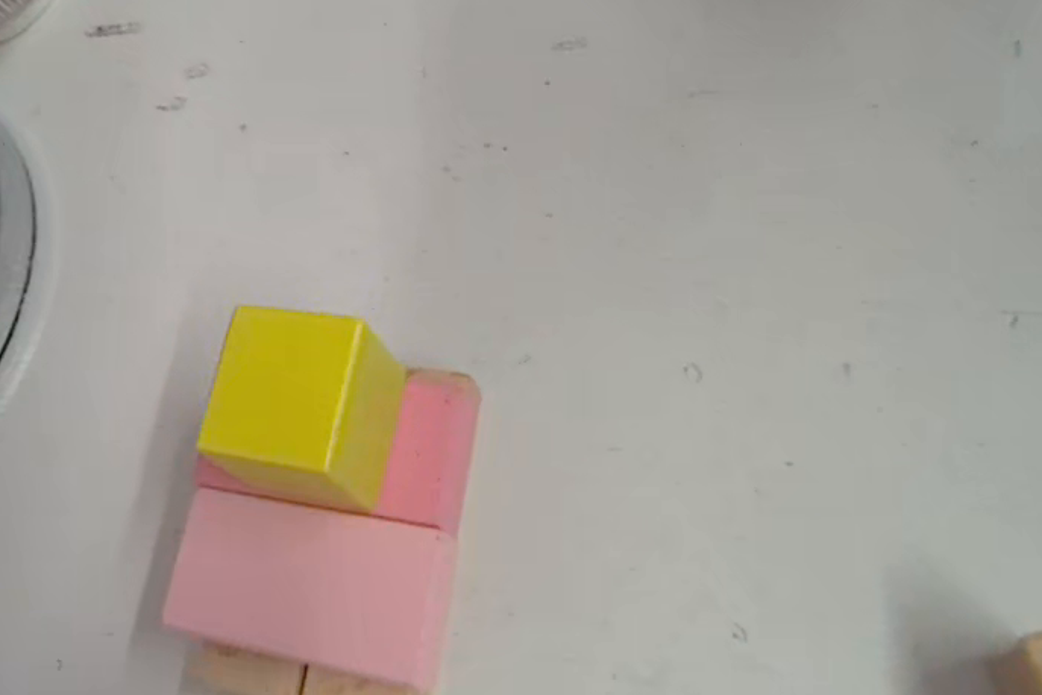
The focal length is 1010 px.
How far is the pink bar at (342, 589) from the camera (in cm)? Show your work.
Physical size ≈ 6.2 cm
Edges: (178, 553), (446, 613)
Size in the image = √((446 − 178)² + (613 − 553)²) = 275 px
Distance from the camera = focal length × physical size ÷ size in the image = 1010 × 6.2 ÷ 275 = 22.8 cm
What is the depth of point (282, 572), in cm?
22.0
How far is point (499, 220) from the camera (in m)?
0.270
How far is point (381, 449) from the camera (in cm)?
21.8
